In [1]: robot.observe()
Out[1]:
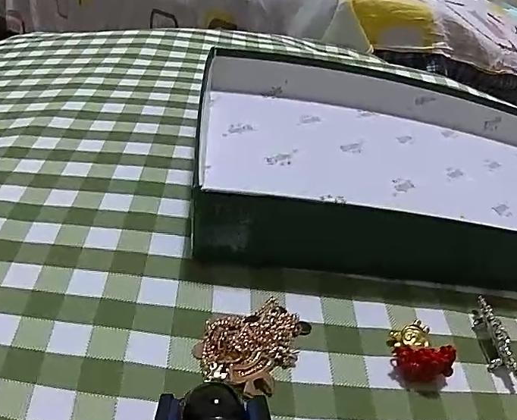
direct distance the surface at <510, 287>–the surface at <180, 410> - 185 millimetres
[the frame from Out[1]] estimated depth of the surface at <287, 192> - 248 millimetres
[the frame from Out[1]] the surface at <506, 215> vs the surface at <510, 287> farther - the surface at <506, 215>
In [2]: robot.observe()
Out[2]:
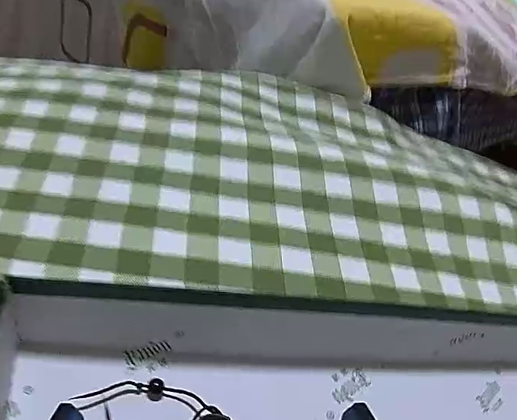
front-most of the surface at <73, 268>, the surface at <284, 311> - the surface at <284, 311>
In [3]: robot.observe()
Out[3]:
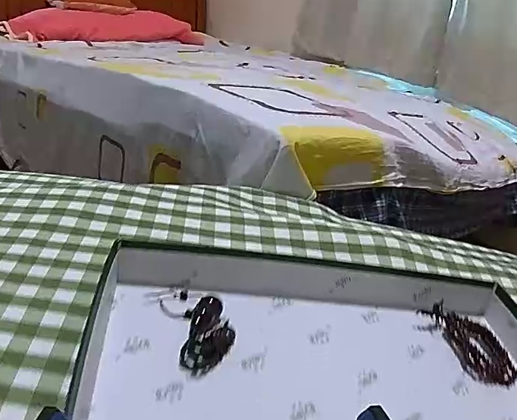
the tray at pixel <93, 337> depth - 240 millimetres
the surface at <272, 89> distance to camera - 956 millimetres
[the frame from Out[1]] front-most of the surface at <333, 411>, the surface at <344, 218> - the surface at <333, 411>
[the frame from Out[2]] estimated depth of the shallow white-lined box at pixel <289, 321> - 152 millimetres
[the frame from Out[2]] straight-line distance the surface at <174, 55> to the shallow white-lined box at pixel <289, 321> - 402 millimetres
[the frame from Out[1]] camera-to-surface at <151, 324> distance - 163 millimetres
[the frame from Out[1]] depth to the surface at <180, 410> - 111 millimetres
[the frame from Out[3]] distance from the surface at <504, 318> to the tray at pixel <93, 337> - 333 millimetres
